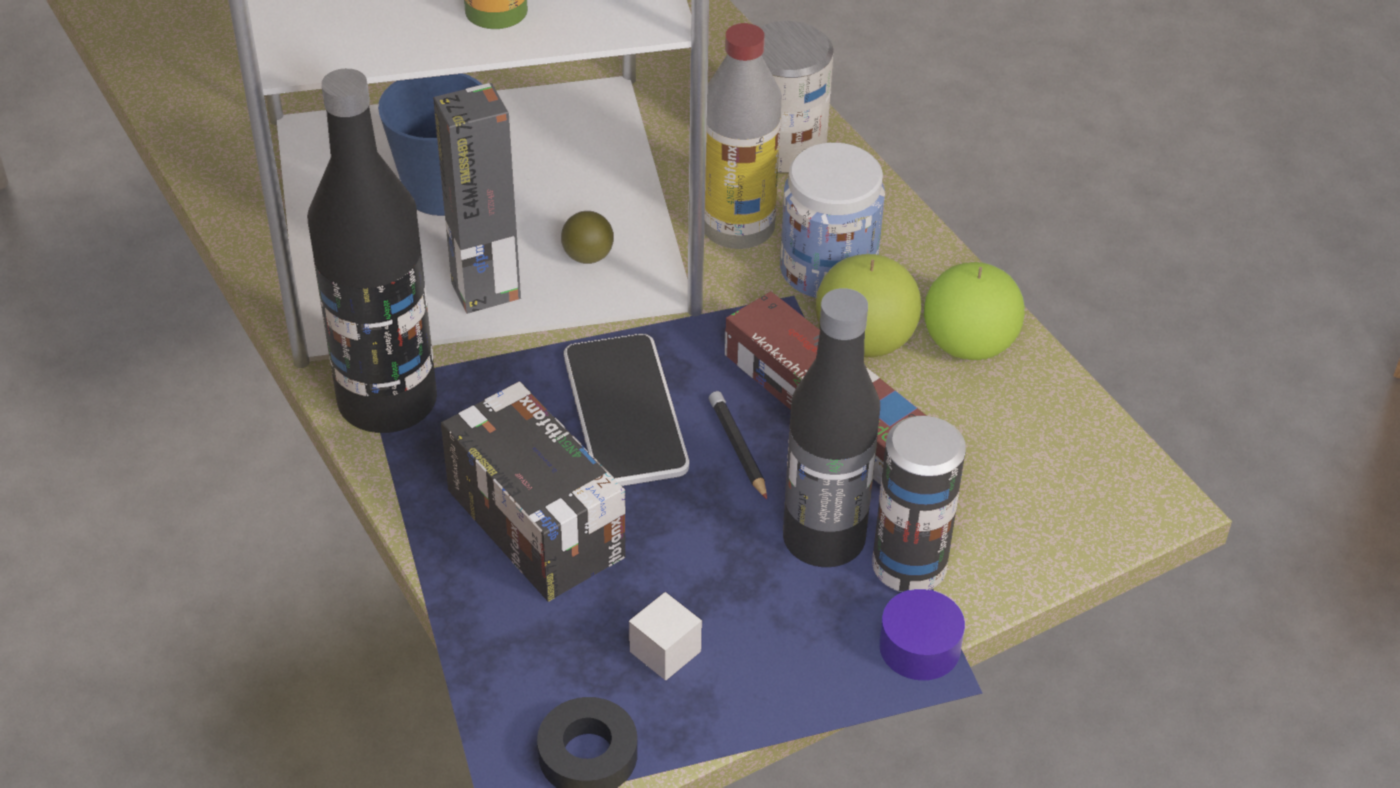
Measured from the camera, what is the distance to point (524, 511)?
4.722ft

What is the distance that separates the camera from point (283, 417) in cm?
263.9

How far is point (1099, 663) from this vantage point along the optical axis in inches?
94.40

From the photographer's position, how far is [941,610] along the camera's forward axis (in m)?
1.444

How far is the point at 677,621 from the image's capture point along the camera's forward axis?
4.687 feet

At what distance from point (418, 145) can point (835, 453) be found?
471 mm

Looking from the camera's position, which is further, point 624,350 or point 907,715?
point 907,715

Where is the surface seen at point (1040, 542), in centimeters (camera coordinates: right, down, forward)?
(24.5, 10.7, 152.5)

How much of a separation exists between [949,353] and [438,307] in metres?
0.402

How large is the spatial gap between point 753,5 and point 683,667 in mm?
1958

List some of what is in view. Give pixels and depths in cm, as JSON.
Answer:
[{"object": "ball", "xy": [587, 237], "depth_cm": 168.0}, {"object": "can", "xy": [917, 503], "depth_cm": 141.6}]

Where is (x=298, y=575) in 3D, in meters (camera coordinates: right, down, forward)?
(-0.467, 0.211, 2.468)

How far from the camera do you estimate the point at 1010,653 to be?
2.406m

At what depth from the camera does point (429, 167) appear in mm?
1699

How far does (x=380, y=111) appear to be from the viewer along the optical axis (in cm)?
169.6

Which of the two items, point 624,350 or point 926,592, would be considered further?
point 624,350

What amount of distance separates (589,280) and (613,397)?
0.437 ft

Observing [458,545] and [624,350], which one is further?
[624,350]
